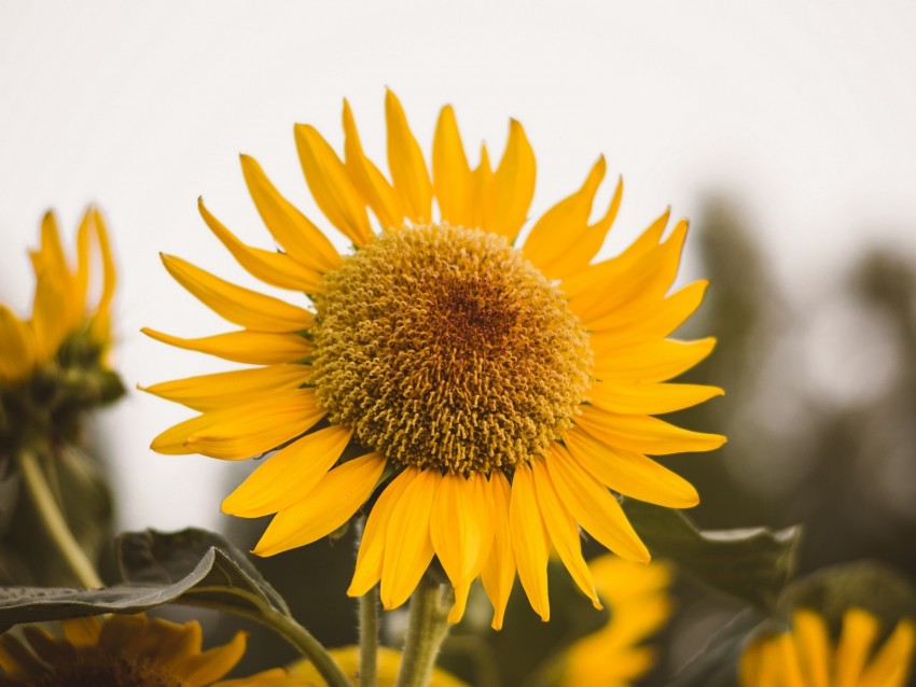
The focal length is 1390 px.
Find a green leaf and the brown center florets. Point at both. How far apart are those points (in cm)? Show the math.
Green leaf: pixel (719, 552), depth ≈ 42.1 cm
Brown center florets: pixel (448, 351), depth ≈ 41.1 cm
Difference across the image ≈ 10.3 cm
Depth difference = 42.1 − 41.1 = 1.0 cm
Straight-line distance = √(difference across the image² + depth difference²) = √(10.3² + 1.0²) = 10.3 cm
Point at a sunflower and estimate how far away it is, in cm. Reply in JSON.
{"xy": [446, 367], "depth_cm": 41.0}
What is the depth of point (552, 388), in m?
0.411
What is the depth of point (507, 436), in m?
0.402
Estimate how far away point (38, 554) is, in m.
0.511
